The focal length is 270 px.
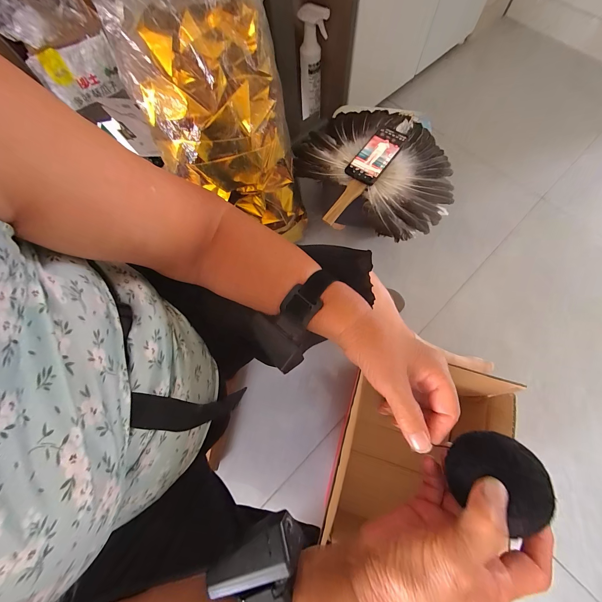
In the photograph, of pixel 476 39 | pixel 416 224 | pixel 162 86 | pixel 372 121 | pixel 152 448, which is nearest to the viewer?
pixel 152 448

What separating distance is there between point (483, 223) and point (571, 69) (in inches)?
34.75

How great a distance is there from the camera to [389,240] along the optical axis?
30.53 inches

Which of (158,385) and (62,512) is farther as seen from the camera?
(158,385)

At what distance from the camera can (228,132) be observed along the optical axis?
49.6 centimetres

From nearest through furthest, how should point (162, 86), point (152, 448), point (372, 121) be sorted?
point (152, 448), point (162, 86), point (372, 121)

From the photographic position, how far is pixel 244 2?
0.45 m

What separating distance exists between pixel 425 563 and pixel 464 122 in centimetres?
136.5

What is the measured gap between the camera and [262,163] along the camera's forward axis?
1.828ft

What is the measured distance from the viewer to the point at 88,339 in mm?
211

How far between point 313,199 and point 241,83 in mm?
340

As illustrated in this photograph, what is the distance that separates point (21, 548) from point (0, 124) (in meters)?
0.23

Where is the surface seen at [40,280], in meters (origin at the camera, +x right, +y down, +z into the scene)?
(-0.193, -0.016, 0.207)

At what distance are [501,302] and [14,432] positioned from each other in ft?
2.99

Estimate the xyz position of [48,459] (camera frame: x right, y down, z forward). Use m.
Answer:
(-0.154, 0.096, 0.172)

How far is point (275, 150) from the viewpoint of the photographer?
56.8 centimetres

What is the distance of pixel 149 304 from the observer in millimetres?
293

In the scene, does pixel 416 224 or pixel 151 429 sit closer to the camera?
pixel 151 429

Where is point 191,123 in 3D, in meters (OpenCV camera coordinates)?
(-0.190, -0.312, 0.473)

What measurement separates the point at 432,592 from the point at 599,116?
166.8cm

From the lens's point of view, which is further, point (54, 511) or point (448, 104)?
point (448, 104)

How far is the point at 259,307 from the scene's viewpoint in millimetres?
308

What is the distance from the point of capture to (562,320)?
734 millimetres
